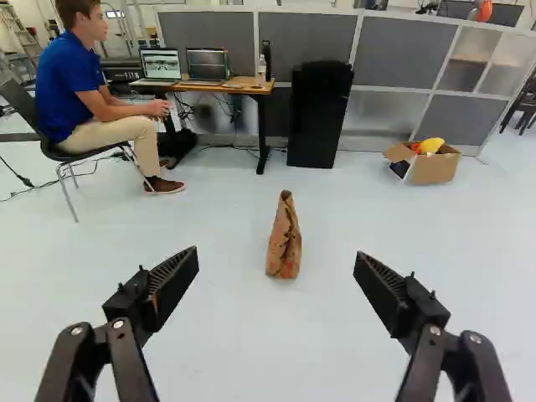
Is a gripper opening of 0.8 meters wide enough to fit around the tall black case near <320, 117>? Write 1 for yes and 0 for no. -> 1
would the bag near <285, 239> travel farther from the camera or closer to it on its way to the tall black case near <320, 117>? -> Farther.
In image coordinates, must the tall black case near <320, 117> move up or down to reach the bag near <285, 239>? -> Down.
